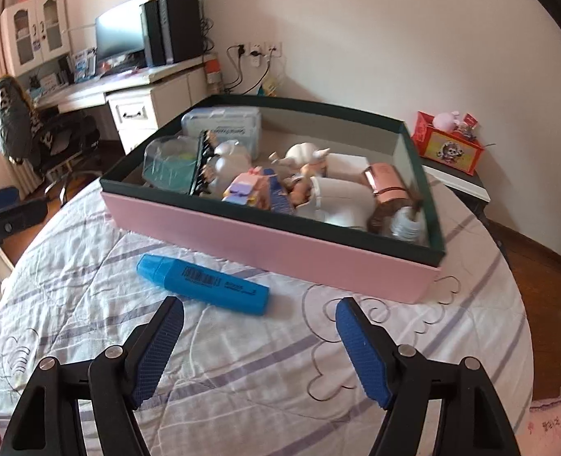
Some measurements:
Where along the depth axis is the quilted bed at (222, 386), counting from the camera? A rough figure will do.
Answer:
127 mm
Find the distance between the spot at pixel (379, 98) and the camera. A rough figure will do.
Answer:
1083 mm
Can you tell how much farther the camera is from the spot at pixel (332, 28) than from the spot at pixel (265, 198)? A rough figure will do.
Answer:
704 mm
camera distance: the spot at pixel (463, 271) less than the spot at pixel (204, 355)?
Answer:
no
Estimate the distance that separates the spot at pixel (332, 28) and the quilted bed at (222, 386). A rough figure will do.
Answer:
1333 mm
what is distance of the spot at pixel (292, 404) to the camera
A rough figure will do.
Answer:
123 mm
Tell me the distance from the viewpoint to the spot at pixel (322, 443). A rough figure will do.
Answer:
104 mm
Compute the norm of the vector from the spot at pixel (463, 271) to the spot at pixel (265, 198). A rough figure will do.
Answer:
196 mm
